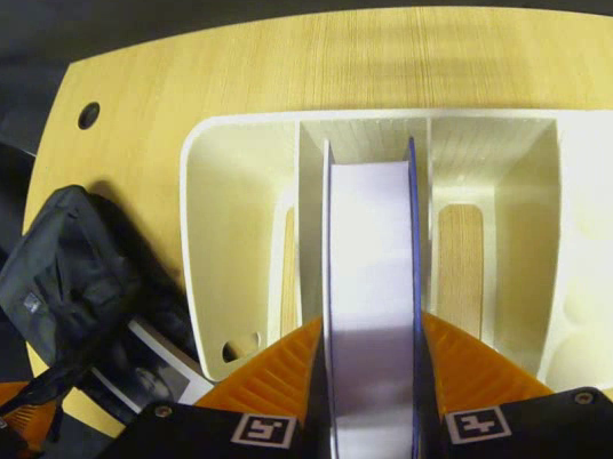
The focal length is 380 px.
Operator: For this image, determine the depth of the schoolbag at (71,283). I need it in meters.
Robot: 0.391 meters
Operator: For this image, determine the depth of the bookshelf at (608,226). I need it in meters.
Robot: 0.184 meters
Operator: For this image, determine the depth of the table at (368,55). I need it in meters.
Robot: 0.404 meters
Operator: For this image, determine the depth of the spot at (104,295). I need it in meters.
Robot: 0.383 meters
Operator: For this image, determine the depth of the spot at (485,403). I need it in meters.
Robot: 0.080 meters
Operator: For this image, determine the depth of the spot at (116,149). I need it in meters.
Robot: 0.496 meters
